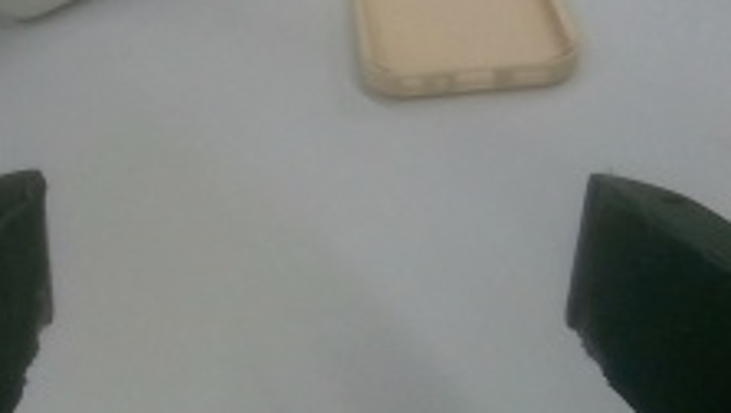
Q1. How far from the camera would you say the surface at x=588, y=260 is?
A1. That's 10.0 cm.

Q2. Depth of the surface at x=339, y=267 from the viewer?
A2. About 23.2 cm.

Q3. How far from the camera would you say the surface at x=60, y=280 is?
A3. Approximately 23.1 cm.

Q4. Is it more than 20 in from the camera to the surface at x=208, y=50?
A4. nope

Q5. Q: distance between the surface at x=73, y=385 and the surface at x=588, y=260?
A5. I'd say 16.5 cm.

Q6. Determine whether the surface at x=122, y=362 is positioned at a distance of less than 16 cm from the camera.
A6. nope

